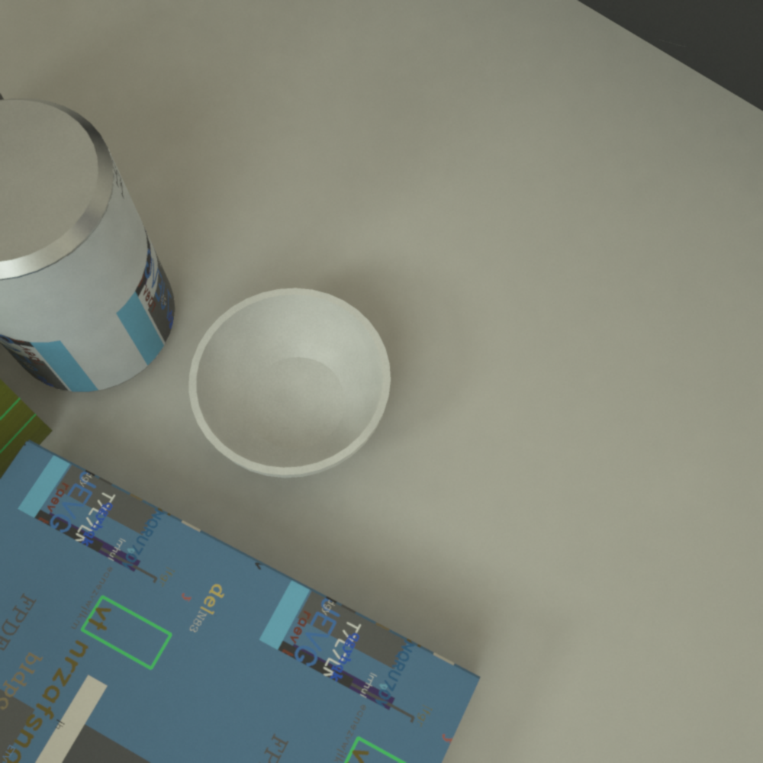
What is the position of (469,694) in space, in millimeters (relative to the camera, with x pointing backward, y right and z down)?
(-331, 31, 110)

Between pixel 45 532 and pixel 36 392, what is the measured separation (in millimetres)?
81

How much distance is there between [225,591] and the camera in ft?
1.134

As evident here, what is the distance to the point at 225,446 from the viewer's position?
36.8 cm

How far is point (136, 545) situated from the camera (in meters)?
0.352

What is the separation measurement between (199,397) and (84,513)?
0.207ft

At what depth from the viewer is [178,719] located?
1.079 ft

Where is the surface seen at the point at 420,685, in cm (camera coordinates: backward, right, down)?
(-33.3, 1.4, 10.7)

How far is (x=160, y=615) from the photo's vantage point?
1.124 feet

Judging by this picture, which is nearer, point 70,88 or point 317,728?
point 317,728

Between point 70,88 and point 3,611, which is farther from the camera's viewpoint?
point 70,88

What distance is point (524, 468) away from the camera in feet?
1.300

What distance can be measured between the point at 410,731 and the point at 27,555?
15.5 centimetres

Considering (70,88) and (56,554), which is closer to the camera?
(56,554)

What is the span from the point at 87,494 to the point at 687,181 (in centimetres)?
30.6

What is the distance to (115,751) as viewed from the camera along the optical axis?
0.325 metres

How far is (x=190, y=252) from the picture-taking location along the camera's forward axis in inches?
17.20
